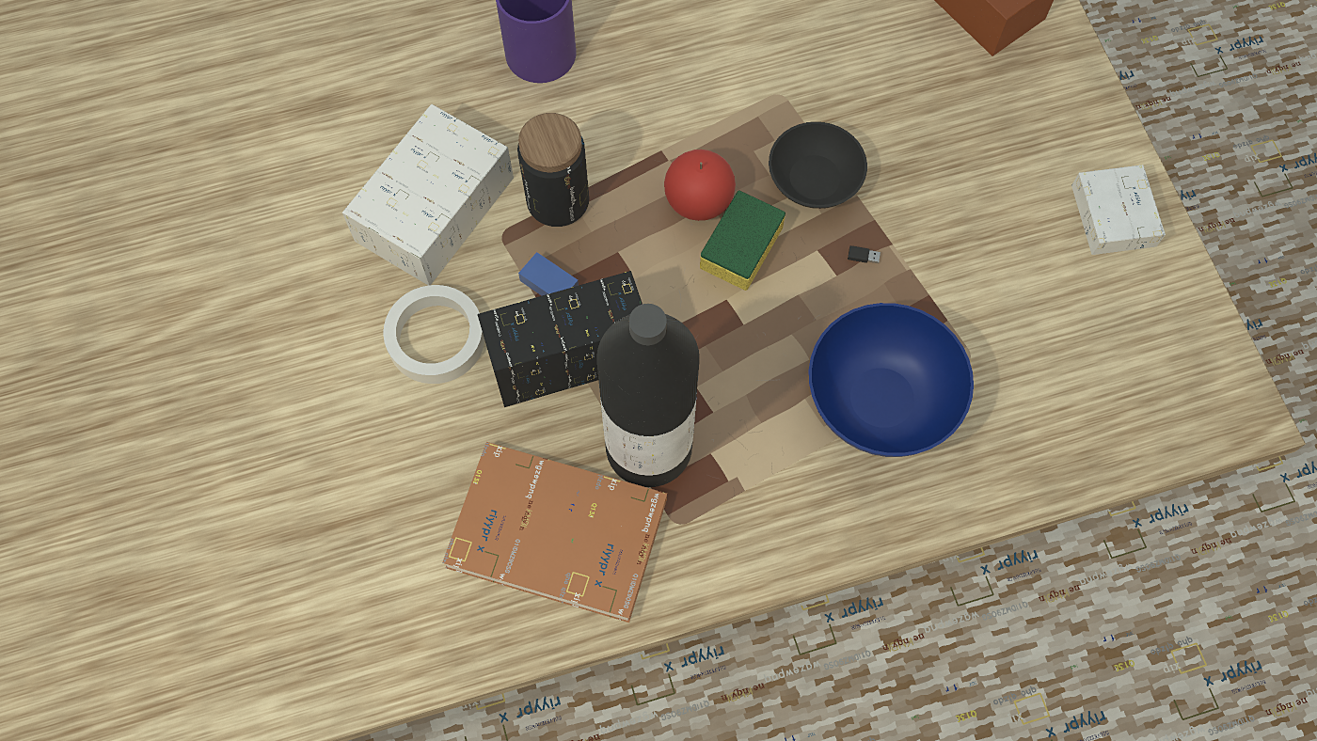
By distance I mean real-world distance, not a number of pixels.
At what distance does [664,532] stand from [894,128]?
53.2cm

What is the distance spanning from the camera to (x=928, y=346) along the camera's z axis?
4.535ft

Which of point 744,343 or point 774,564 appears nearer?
point 774,564

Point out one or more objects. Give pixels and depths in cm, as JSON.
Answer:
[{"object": "jar", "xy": [553, 169], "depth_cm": 135.2}, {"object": "plug", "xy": [863, 255], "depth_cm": 144.4}]

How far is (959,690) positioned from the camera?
6.954 feet

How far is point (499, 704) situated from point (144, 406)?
0.914 m

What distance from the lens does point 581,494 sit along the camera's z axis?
1.328 m

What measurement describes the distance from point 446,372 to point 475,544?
18.3 centimetres

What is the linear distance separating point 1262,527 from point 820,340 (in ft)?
4.056

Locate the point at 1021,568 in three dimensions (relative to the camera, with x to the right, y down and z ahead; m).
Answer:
(0.588, 0.321, 2.193)

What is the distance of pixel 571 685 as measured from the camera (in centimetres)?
212.1

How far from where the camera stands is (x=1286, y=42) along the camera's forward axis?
257.7 cm

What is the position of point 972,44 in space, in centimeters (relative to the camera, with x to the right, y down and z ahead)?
(36.1, -37.5, 155.4)

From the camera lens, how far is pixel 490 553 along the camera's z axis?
4.284ft

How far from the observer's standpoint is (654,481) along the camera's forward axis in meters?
1.339

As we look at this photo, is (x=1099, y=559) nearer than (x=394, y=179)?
No

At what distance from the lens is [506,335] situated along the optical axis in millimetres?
1307
